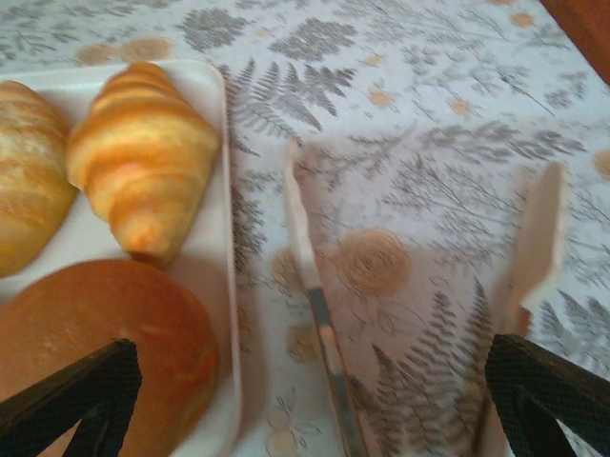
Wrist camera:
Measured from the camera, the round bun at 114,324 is 13.3 centimeters away.
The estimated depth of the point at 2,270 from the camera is 18.1 centimeters.
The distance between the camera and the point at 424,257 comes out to 20.2 centimeters.
